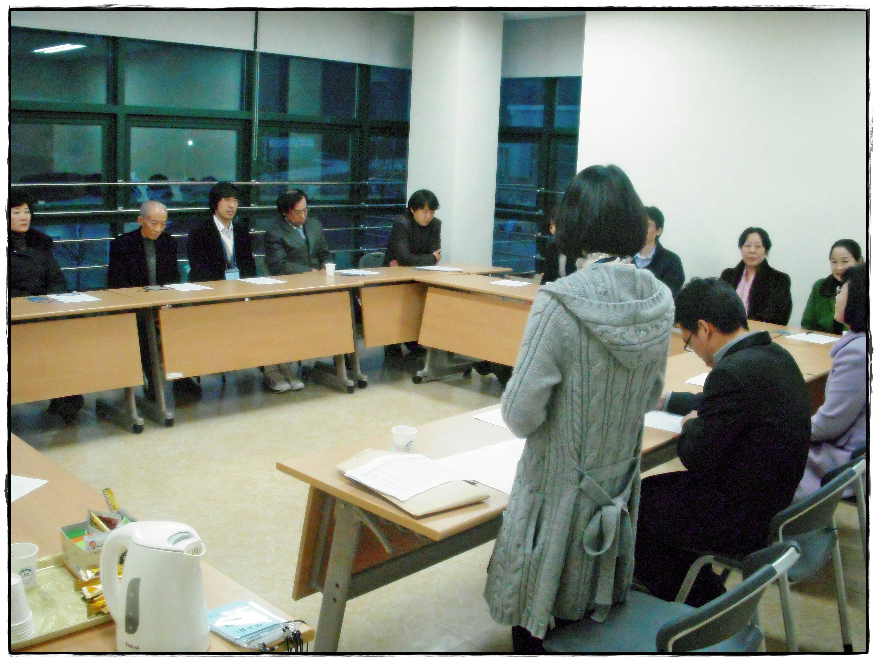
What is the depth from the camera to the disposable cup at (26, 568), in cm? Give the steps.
Opposite edges: (26, 542), (26, 589)
Physical size across the line of sight ≈ 9.3 cm
Apparent size = 589 − 542 = 47 px
Focal length ≈ 960 px
Distance = focal length × physical size / apparent size = 960 × 9.3 / 47 = 190.0 cm
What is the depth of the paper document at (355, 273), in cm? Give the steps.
Opposite edges: (335, 272), (382, 272)
Physical size across the line of sight ≈ 33.6 cm
Apparent size = 382 − 335 = 47 px
Distance = focal length × physical size / apparent size = 960 × 33.6 / 47 = 686.3 cm
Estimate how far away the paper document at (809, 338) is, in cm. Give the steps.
Opposite edges: (785, 336), (839, 339)
Physical size across the line of sight ≈ 27.2 cm
Apparent size = √((839 − 785)² + (339 − 336)²) = 54 px
Distance = focal length × physical size / apparent size = 960 × 27.2 / 54 = 483.6 cm
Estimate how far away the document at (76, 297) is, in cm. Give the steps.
Opposite edges: (49, 299), (95, 296)
Physical size across the line of sight ≈ 25.4 cm
Apparent size = √((95 − 49)² + (299 − 296)²) = 46 px
Distance = focal length × physical size / apparent size = 960 × 25.4 / 46 = 530.1 cm
